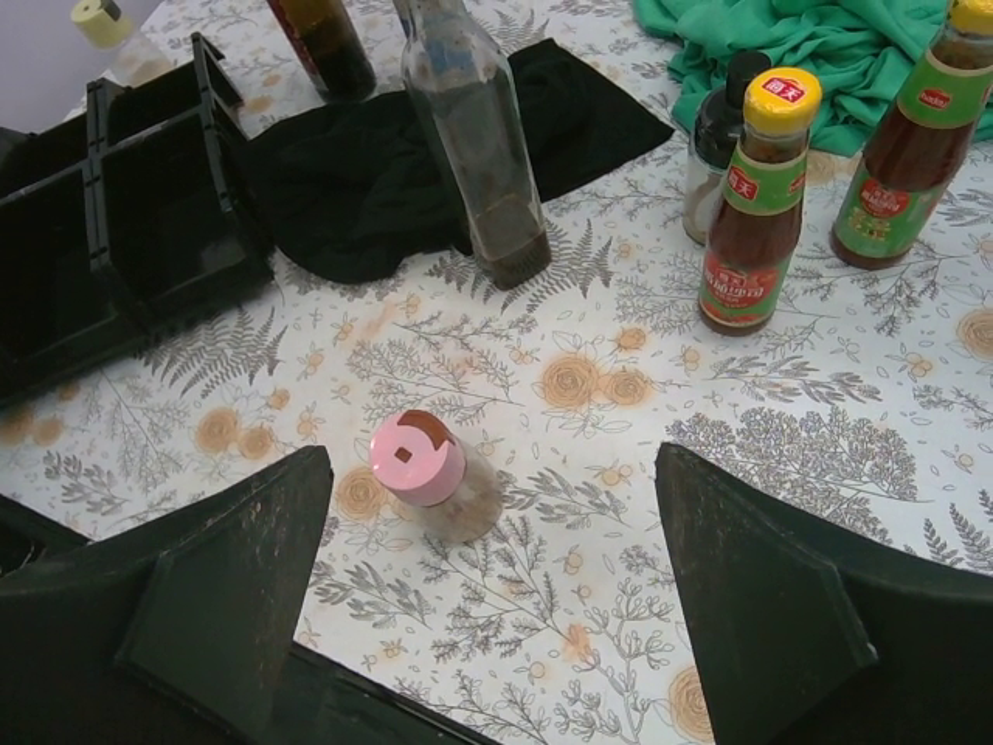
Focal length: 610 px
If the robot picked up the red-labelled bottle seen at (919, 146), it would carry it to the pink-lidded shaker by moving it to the left in the frame.
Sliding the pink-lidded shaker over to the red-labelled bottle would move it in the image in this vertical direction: up.
